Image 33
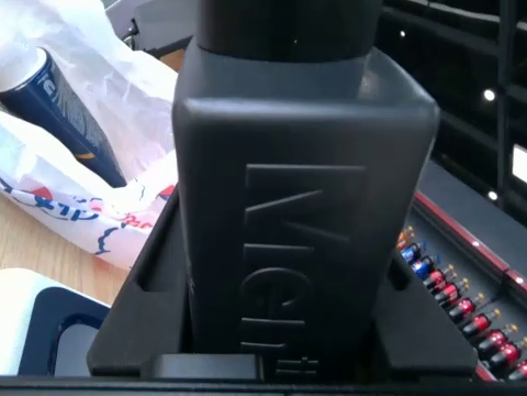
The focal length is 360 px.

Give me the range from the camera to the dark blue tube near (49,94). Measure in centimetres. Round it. around 30 centimeters
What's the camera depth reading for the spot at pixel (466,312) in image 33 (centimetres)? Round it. around 176 centimeters
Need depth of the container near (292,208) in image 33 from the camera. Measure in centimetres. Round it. around 6 centimeters
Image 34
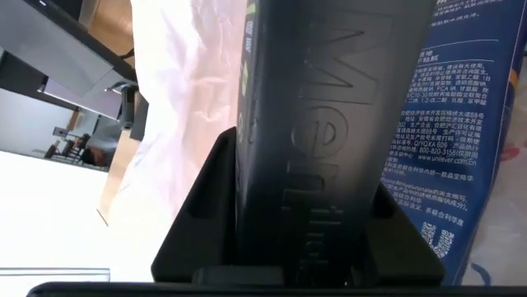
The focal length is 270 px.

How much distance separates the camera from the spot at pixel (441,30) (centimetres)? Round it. around 14 centimeters
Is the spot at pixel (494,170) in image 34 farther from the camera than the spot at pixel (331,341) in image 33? yes
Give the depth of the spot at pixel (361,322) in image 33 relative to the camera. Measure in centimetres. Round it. around 7 centimeters
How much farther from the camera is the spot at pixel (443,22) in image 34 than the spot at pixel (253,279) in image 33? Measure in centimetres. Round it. 7 centimeters
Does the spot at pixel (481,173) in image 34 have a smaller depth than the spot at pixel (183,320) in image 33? no
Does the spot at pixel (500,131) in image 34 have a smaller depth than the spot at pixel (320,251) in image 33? no
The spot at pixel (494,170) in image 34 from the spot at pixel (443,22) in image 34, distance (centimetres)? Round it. around 8 centimeters
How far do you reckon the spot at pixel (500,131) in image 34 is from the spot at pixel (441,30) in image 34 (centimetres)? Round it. around 6 centimeters
